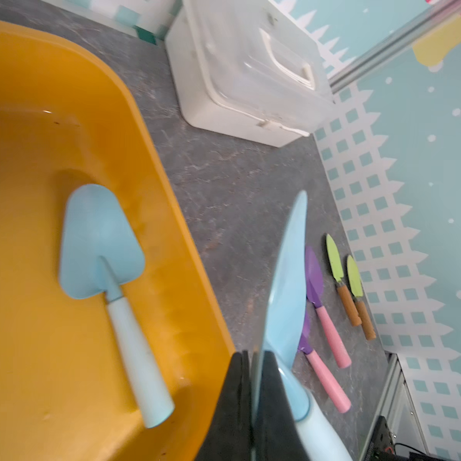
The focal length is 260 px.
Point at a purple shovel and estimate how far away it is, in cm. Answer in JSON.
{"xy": [335, 391], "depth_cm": 42.1}
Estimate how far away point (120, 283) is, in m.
0.244
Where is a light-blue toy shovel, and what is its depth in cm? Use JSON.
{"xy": [101, 258], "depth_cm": 23.9}
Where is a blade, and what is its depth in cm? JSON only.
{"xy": [335, 260], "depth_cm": 59.6}
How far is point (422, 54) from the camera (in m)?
0.606
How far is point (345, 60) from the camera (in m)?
0.654
